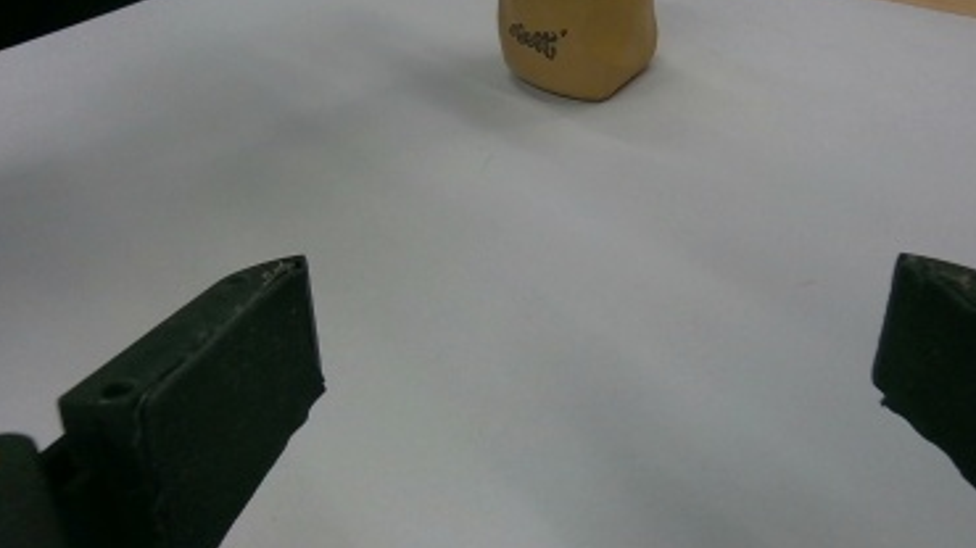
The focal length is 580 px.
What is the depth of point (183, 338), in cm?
6.5
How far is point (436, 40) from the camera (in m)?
0.372
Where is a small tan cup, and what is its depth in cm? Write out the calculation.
Location: (576, 11)
Opposite edges: (499, 10), (652, 10)
Size in pixels = 652 - 499 = 153 px
Physical size ~ 7.6 cm
Distance = focal length * physical size / size in pixels = 580 * 7.6 / 153 = 28.8 cm
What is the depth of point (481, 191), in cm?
25.6
